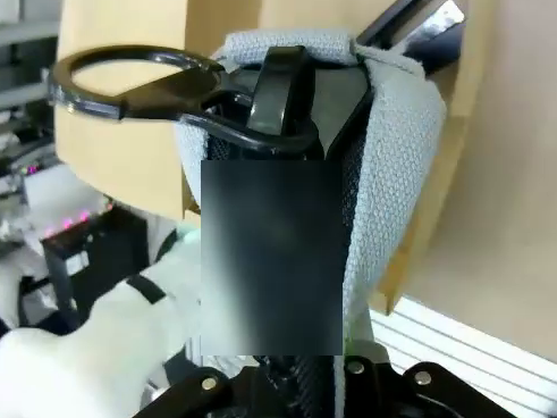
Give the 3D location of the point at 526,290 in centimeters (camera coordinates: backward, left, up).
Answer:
(-27.6, -19.3, -6.2)

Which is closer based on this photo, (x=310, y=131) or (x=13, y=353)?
(x=310, y=131)

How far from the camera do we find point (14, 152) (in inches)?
69.53

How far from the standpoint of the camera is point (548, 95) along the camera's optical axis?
22.4cm

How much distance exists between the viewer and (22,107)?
2058 mm

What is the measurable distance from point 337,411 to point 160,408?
43 mm

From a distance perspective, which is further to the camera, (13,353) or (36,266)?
(36,266)

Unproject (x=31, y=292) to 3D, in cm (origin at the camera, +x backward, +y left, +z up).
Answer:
(-244.1, 169.7, -55.8)

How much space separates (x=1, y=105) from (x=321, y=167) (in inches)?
81.32

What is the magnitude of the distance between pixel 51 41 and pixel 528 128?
2107 millimetres

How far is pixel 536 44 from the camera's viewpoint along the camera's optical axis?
0.709 feet

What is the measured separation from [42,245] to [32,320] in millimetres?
802

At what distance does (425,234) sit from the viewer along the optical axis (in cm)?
24.3

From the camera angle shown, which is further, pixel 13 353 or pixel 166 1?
pixel 13 353

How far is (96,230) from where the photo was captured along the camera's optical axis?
6.463 ft

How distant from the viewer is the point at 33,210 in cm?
188.0

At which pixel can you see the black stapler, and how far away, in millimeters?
(404, 7), 229 millimeters

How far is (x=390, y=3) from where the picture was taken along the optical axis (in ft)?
0.85

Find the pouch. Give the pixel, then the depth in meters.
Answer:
(386, 152), 0.083 meters
